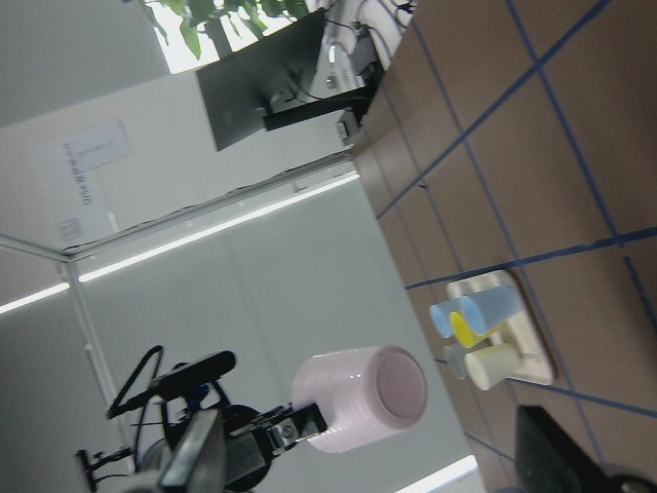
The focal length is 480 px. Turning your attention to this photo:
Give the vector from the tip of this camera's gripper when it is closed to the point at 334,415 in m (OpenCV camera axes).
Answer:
(-0.009, 0.071, 0.205)

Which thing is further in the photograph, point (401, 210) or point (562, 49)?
point (401, 210)

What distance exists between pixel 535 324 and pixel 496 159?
0.299 metres

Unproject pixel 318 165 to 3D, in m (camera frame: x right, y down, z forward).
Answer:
(-0.039, -0.259, 1.535)

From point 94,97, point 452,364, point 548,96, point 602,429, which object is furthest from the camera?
point 94,97

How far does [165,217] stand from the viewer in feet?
4.731

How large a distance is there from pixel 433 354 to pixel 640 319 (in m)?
0.943

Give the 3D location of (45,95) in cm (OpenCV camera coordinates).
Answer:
(-155.6, -82.7, 259.5)

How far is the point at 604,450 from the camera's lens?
782mm

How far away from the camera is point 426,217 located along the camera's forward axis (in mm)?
1125

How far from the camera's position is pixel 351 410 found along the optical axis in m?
0.344

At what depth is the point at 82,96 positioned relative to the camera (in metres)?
2.620

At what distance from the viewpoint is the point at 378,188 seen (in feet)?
4.543

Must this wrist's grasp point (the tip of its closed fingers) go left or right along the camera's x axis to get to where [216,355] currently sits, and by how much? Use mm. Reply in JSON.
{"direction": "left", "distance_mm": 121}

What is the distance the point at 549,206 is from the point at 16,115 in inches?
110.89

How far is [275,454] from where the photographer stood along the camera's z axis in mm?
336

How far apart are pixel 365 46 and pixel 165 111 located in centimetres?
172.5

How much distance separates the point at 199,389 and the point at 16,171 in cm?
261.7

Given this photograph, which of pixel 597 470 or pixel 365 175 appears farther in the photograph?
pixel 365 175

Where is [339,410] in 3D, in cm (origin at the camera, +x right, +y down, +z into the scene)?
(0.6, 12.3, 35.7)

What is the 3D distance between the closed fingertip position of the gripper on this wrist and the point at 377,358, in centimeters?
17.7

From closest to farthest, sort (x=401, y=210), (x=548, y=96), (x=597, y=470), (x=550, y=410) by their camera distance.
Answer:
(x=597, y=470) → (x=548, y=96) → (x=550, y=410) → (x=401, y=210)

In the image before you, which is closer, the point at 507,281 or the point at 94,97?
the point at 507,281

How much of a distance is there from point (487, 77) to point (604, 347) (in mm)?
427

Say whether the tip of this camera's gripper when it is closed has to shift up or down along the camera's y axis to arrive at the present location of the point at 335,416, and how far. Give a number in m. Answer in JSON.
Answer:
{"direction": "down", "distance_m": 0.072}

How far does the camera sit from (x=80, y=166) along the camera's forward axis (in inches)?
99.97

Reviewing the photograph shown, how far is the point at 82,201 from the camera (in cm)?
251.2
